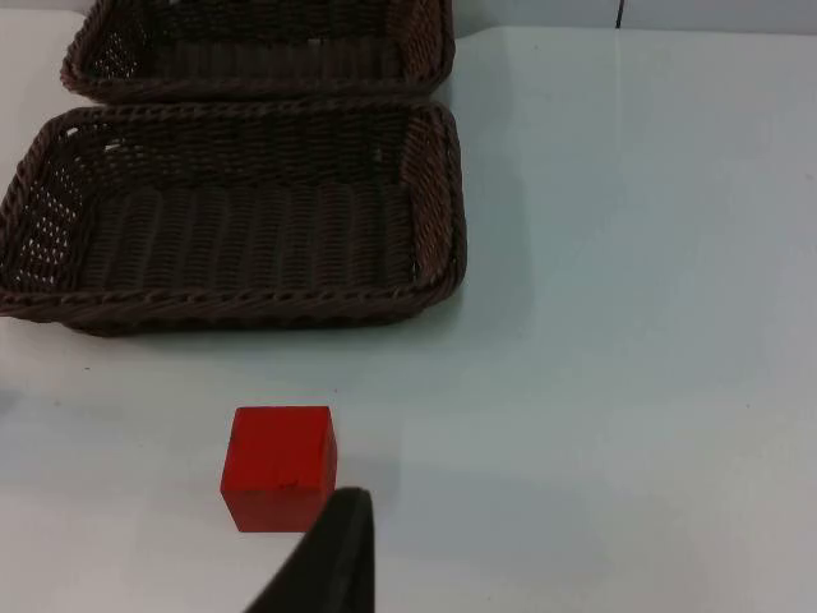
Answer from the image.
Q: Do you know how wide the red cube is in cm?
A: Close to 5.7 cm.
